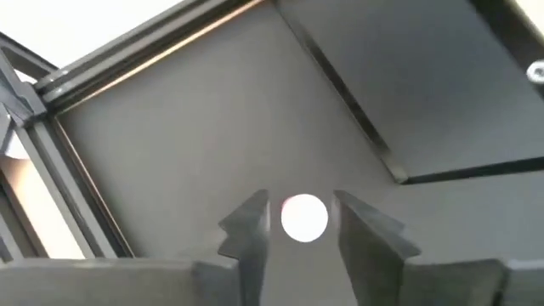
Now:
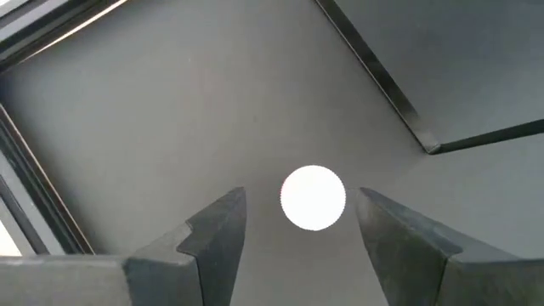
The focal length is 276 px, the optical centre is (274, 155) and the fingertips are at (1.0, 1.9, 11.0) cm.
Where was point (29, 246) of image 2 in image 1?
[89, 249]
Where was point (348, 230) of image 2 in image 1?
[328, 243]
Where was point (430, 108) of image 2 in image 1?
[402, 148]
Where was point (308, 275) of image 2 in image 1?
[299, 279]
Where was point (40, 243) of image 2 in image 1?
[97, 247]
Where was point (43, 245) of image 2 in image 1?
[100, 248]
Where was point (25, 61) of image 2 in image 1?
[89, 98]
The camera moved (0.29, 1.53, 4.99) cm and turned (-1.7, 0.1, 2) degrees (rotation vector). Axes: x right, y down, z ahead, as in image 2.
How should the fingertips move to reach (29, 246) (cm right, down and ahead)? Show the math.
Match in image 1: (89, 249)
Lens distortion: small
Corrected for the turn = (89, 249) rotated by (1.7, -0.1, -2) degrees = (93, 246)
Shift in x = 93 - 29 = 64 px
Pixels from centre = 93 - 274 = -181 px
Depth = (focal length * move right - pixels from centre * move ahead) / shift = (276 * 0.29 - (-181) * 4.99) / 64 = (80.04 - (-903.19)) / 64 = 983.23 / 64 = 15.4 cm
Right of the camera ≈ -13.9 cm
Down from the camera ≈ 5.1 cm
Offset = (right, down, depth) - fingertips = (-13.9, 5.1, 15.4) - (1.0, 1.9, 11.0) = (-14.9, 3.2, 4.4) cm
Is that point where the fingertips would close? no
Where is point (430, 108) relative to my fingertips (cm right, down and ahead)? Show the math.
Match in image 1: (402, 148)
Lens distortion: small
Corrected for the turn = (402, 148) rotated by (1.7, -0.1, -2) degrees = (401, 135)
Shift in x = 401 - 430 = -29 px
Pixels from centre = 401 - 274 = 127 px
Depth = (focal length * move right - pixels from centre * move ahead) / shift = (276 * 0.29 - 127 * 4.99) / (-29) = (80.04 - 633.73) / (-29) = -553.69 / (-29) = 19.1 cm
Right of the camera = (x - centre x) * depth / focal length = (430 - 274) * 19.1 / 276 = 10.8 cm
Down from the camera = (y - centre y) * depth / focal length = (108 - 155) * 19.1 / 276 = -3.3 cm
Offset = (right, down, depth) - fingertips = (10.8, -3.3, 19.1) - (1.0, 1.9, 11.0) = (9.8, -5.2, 8.1) cm
Is that point where the fingertips would close? no
